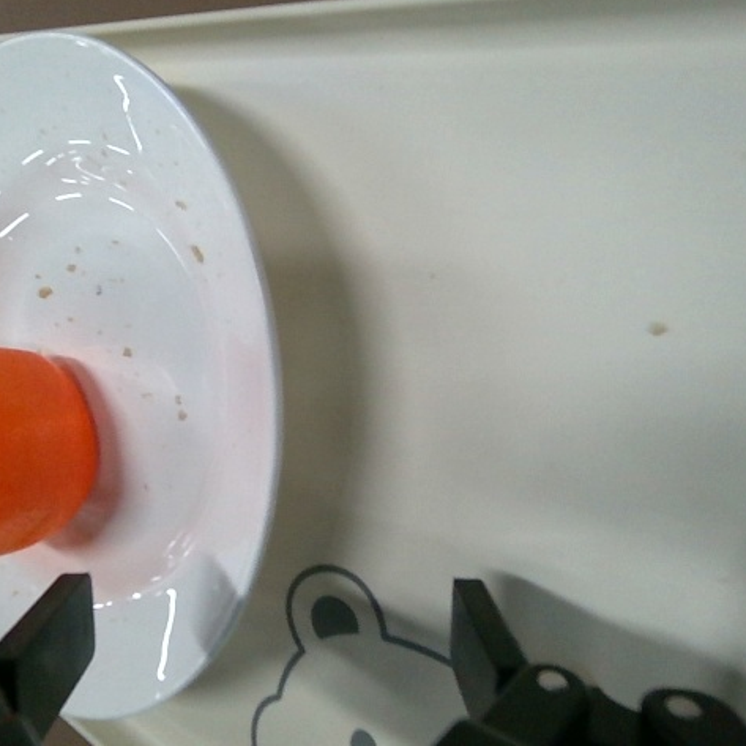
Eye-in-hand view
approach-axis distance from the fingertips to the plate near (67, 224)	5.5 cm
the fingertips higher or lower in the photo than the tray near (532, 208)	lower
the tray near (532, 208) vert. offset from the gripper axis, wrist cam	9.9 cm up
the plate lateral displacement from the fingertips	7.4 cm to the left
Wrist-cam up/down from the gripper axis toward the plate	up
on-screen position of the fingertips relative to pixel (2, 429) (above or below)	below
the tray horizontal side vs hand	right
